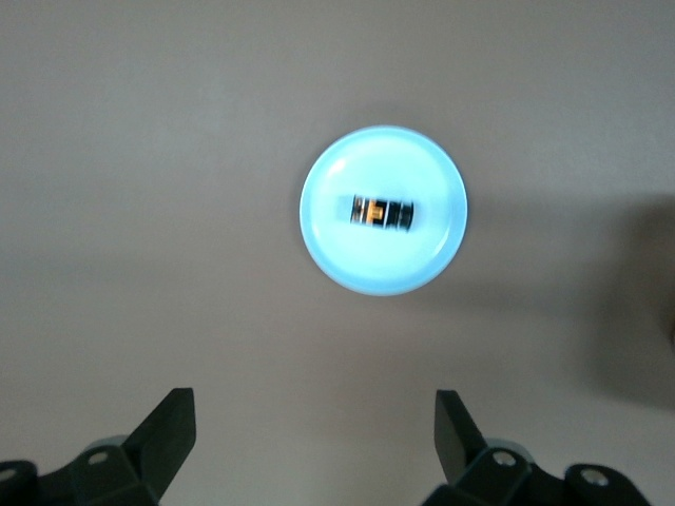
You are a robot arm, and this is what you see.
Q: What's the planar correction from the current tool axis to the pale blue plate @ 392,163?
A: right 0.067m, up 0.140m
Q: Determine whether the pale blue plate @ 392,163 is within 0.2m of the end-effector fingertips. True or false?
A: false
